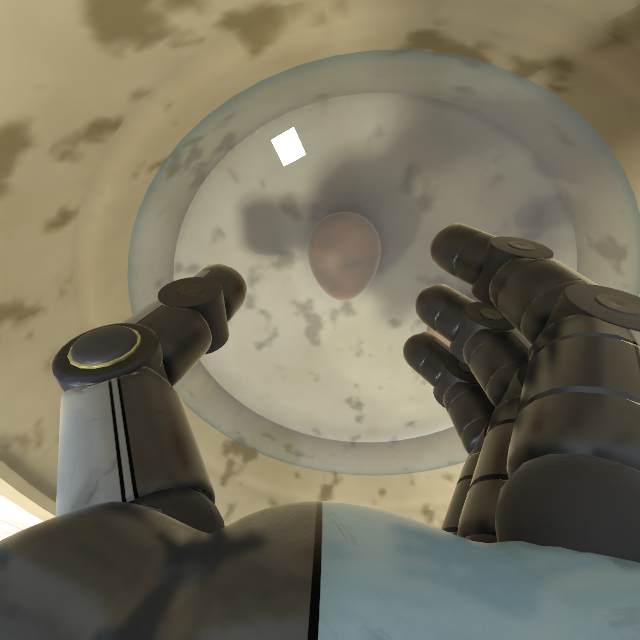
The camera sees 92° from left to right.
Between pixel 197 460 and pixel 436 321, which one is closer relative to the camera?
pixel 197 460

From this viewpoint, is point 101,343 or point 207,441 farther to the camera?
point 207,441

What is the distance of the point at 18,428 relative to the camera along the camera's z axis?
15.0cm

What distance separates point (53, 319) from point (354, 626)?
0.19m

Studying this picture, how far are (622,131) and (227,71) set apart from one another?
146mm

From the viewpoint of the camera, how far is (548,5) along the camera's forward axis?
0.09m

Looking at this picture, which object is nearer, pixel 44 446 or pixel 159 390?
pixel 159 390

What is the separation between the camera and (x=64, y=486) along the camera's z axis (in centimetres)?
6.6

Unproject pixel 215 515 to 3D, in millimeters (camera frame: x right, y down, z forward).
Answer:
(-23, 43, 68)

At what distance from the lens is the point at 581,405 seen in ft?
0.17

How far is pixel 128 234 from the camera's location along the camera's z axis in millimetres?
163

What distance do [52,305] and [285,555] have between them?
175 mm

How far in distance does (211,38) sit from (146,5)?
2.6cm

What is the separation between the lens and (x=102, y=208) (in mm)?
136

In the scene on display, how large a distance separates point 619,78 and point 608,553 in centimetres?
13.4

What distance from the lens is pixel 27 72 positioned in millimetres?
73

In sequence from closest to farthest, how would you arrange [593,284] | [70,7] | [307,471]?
[70,7], [593,284], [307,471]

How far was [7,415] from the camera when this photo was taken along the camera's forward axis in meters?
0.14

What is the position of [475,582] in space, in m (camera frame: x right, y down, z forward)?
(0.014, 0.024, 0.028)

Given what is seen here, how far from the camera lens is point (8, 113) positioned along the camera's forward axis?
79mm

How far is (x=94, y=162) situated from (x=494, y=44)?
0.15 meters

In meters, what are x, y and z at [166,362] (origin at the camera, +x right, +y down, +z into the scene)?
(-0.053, 0.015, 0.107)

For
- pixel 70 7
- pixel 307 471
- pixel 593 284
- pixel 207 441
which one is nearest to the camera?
pixel 70 7
